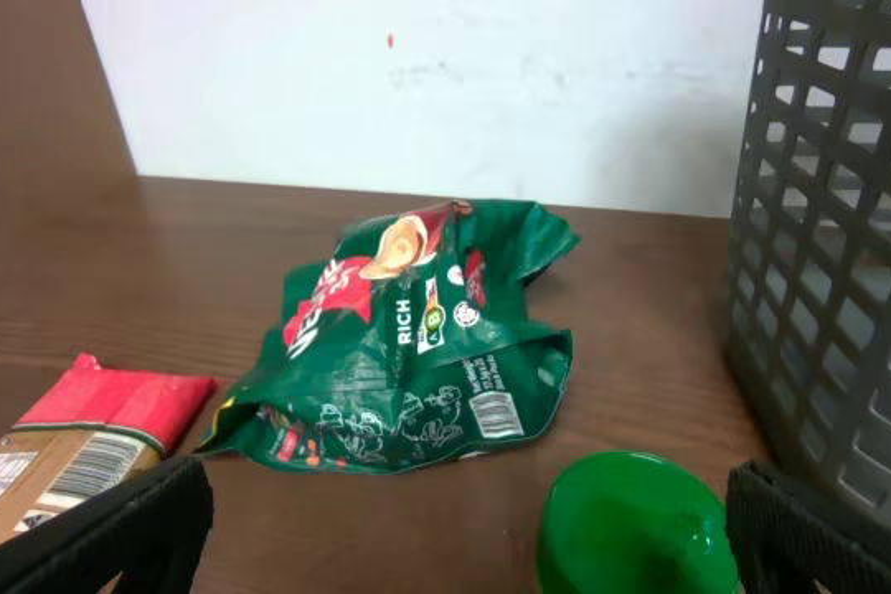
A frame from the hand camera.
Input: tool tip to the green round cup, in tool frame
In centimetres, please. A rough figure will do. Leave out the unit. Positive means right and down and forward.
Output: [6, 8, 6]
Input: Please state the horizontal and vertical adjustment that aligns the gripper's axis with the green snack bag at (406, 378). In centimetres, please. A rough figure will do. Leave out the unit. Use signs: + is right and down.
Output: [-3, 8]
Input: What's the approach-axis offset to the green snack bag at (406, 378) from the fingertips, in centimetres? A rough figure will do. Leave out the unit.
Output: 16
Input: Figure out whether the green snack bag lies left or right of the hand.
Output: left
